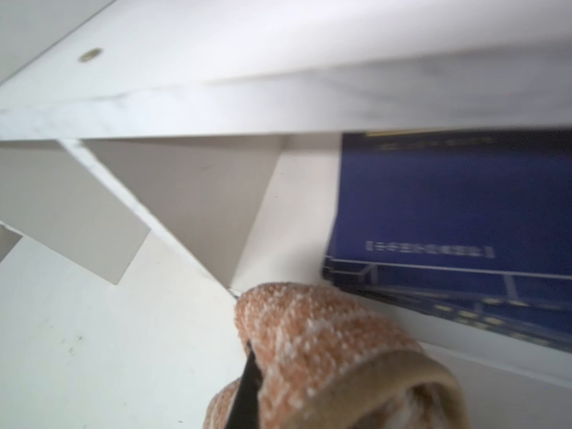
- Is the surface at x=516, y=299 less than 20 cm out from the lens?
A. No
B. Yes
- B
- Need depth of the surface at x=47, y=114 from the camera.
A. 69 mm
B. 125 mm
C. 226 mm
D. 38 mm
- A
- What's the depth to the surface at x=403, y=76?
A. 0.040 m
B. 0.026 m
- A
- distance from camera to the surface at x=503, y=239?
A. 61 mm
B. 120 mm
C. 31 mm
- B
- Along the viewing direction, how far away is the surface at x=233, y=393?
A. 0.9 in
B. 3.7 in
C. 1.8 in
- B
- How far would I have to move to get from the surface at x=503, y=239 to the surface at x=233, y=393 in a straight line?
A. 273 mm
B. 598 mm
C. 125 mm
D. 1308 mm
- C
